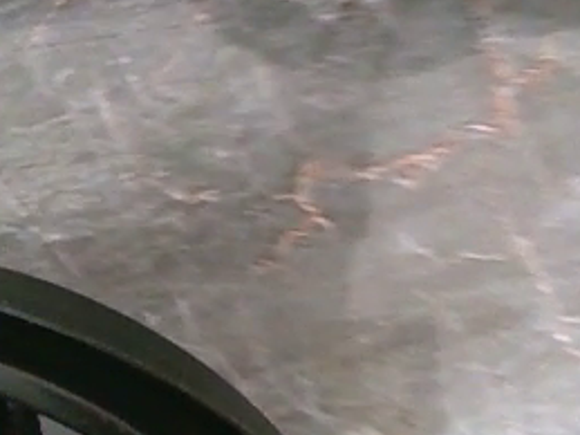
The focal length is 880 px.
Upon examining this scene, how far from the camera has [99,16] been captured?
12.3 cm

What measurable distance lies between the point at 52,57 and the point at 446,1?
55 mm

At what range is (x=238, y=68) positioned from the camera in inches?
4.88

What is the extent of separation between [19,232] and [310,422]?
0.161 feet

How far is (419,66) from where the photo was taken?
125 millimetres

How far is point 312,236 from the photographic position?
125 mm

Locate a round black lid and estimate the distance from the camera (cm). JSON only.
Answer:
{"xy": [59, 393], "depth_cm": 6.8}

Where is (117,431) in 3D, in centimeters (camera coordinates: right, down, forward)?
(-1.4, 1.7, 6.8)

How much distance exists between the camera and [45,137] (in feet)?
0.405

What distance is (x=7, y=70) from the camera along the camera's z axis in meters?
0.123

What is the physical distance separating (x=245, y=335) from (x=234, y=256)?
0.037ft

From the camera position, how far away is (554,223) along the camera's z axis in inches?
4.95

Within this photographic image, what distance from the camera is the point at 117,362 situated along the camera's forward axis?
0.238 ft

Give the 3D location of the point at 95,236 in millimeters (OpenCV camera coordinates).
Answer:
(-27, 3, 124)
